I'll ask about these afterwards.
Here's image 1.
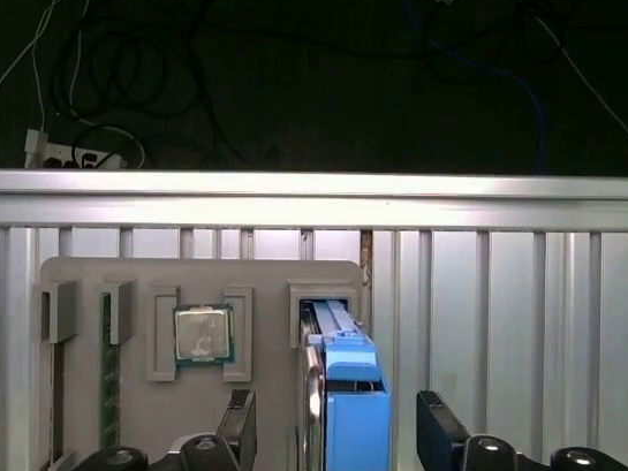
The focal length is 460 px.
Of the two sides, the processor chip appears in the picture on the left.
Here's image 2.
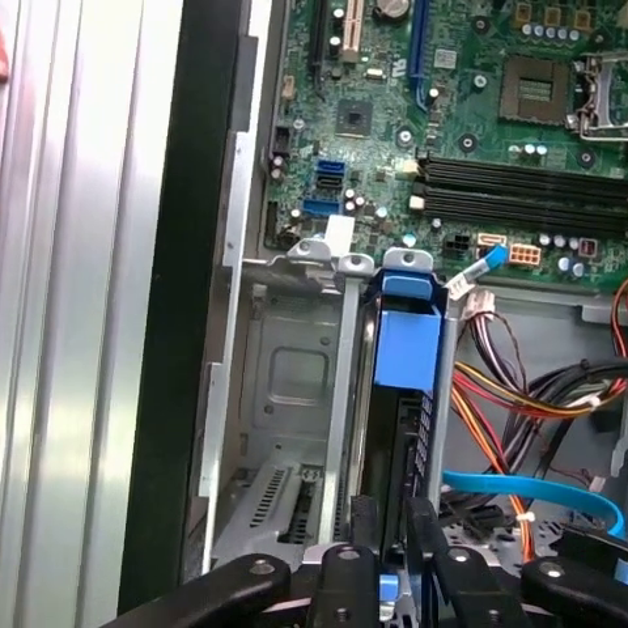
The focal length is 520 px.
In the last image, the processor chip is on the right.
